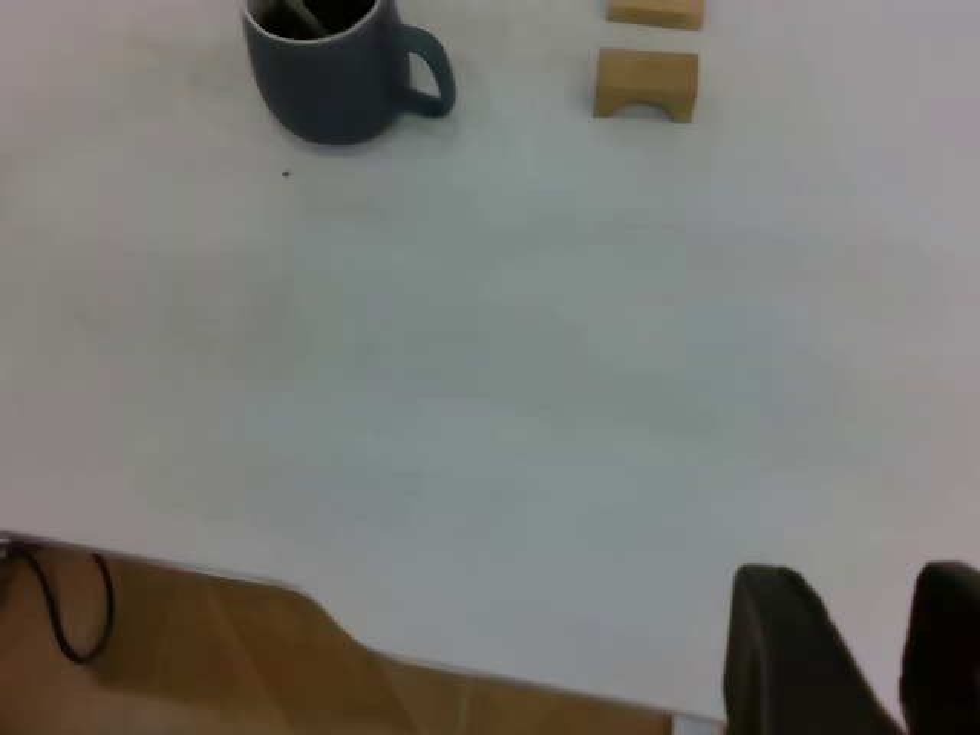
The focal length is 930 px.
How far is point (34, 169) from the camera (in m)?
0.572
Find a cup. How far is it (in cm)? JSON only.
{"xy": [326, 81], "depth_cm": 51.0}
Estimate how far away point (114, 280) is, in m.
0.537
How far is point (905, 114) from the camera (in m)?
0.570
